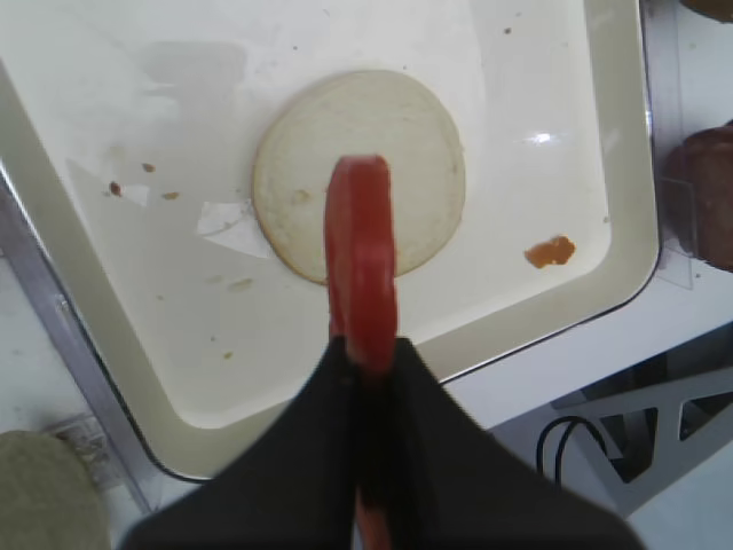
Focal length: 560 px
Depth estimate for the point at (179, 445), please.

25.3 cm

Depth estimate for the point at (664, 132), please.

25.7 cm

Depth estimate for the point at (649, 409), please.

47.7 cm

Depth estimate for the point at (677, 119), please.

25.5 cm

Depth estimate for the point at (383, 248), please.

9.3 cm

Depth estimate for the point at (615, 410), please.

50.0 cm

